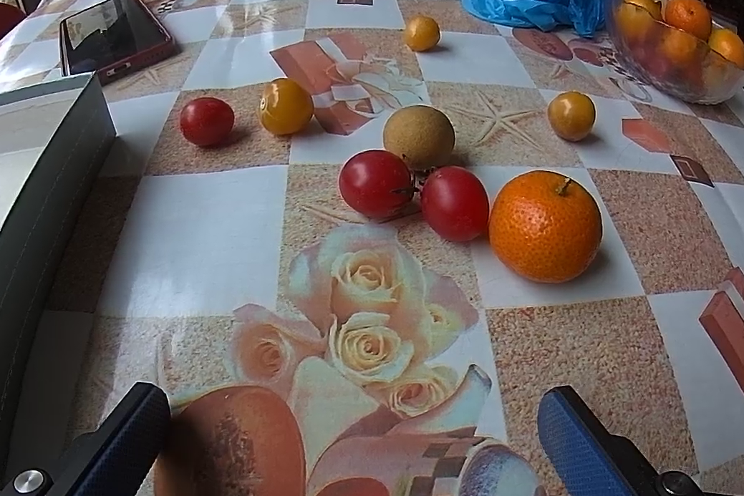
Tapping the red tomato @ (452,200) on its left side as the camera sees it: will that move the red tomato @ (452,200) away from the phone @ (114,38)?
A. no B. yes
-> B
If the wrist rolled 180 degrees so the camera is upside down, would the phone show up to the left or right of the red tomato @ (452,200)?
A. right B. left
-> A
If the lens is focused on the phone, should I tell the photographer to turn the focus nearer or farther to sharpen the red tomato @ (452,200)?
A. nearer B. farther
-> A
